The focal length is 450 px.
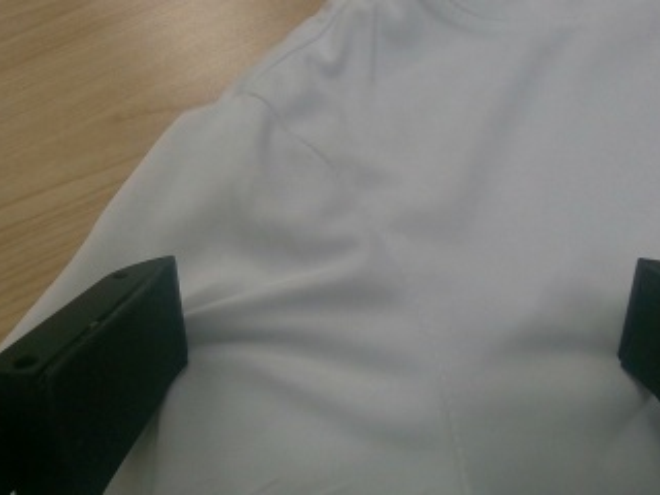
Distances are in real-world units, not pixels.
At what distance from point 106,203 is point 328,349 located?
0.07 m

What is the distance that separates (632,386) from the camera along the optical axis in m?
0.09

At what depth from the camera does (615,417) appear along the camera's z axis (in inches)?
3.39

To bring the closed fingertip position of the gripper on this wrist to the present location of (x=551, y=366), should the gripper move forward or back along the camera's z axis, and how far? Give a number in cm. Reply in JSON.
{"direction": "back", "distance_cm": 2.1}

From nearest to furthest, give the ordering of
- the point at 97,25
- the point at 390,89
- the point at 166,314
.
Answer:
the point at 166,314
the point at 390,89
the point at 97,25

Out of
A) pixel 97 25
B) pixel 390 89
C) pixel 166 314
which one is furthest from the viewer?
pixel 97 25

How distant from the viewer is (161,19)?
0.490 ft

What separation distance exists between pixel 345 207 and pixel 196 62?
6.9cm

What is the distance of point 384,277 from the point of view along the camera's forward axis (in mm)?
103

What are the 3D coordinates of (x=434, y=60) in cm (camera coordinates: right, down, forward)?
(3.2, -5.7, 13.4)

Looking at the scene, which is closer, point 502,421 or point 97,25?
point 502,421

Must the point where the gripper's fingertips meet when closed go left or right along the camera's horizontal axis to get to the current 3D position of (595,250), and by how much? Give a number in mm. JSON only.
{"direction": "right", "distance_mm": 46}

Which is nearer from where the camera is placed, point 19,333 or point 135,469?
point 135,469

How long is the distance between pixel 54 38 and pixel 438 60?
0.12 m

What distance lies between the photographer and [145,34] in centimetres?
14.6

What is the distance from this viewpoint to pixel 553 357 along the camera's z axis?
0.09m

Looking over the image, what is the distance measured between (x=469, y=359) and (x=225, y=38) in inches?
4.74

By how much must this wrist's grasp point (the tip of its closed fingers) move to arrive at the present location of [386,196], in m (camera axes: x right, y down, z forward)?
(-0.003, -0.020, 0.000)

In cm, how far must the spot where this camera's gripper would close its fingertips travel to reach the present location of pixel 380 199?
2.0

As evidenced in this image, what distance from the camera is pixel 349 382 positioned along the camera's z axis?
0.09m

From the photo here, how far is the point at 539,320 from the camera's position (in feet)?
0.32

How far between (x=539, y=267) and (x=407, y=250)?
0.03m

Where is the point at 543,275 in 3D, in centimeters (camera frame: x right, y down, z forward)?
(5.0, 0.6, 10.1)

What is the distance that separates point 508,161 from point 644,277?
49 mm

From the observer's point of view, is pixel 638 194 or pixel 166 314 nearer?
pixel 166 314

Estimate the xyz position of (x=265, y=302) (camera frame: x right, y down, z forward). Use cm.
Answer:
(-1.4, 1.2, 10.2)

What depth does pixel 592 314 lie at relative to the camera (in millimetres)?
96
